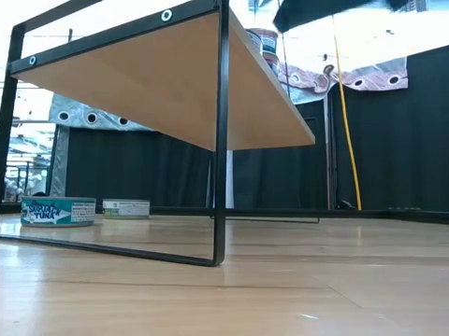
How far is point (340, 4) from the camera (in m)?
0.245
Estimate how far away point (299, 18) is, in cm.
25.4
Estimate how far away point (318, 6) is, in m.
0.237
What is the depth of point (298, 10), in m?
0.250
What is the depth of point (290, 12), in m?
0.256
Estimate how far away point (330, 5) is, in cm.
24.9
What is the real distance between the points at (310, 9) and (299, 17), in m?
0.010
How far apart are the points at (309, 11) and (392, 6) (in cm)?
9.1
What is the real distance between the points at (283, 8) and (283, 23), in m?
0.012
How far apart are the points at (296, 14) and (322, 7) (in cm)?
2.0
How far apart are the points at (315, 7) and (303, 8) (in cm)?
1.1
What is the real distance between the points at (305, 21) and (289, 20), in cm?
1.4
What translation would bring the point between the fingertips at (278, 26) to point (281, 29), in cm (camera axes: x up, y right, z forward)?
-0.5, 0.1, -0.6
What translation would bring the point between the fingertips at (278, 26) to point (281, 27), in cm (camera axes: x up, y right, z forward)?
-0.4, 0.1, -0.7
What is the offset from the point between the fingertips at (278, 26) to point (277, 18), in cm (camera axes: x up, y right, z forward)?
0.4, -0.3, -0.7
